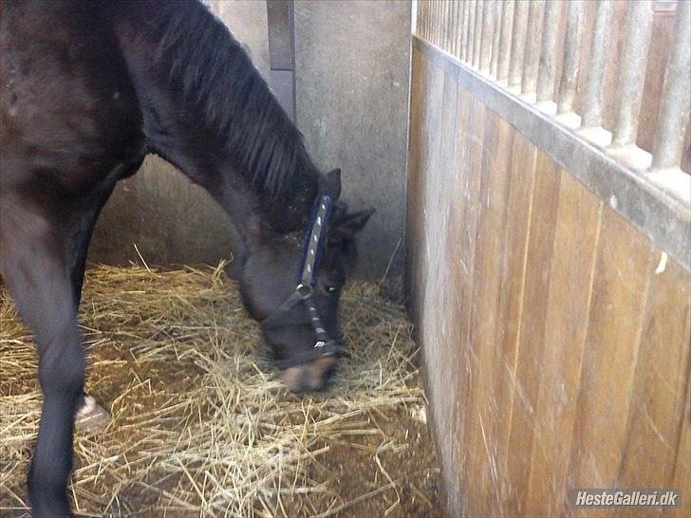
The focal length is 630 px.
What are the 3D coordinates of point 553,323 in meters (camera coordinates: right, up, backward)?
(0.25, -0.08, -0.76)

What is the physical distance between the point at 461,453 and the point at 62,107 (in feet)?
4.33

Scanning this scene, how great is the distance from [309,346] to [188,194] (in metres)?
1.38

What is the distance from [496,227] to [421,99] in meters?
1.35

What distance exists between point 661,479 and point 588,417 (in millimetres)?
144

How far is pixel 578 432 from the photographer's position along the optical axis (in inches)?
26.8

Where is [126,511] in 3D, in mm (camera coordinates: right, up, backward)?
(-583, -674, -1677)

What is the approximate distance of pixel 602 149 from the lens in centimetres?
61

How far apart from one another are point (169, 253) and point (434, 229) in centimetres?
168

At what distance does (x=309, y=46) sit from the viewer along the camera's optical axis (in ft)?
9.02

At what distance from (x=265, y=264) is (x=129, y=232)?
1421 mm

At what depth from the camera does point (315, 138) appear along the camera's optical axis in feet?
9.43

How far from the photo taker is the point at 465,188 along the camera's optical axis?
134 centimetres

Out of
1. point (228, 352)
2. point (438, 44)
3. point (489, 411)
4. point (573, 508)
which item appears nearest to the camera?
point (573, 508)

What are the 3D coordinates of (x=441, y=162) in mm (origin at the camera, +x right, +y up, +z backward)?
(264, 264, -1726)

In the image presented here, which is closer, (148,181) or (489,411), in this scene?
(489,411)

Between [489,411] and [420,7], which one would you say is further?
[420,7]

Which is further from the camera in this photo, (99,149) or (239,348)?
(239,348)

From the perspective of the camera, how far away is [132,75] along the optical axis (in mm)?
1749

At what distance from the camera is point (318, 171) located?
1.98m

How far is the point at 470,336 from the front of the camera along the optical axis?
127 centimetres

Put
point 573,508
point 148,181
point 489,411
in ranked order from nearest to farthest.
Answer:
point 573,508
point 489,411
point 148,181

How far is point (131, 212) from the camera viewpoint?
9.96 ft
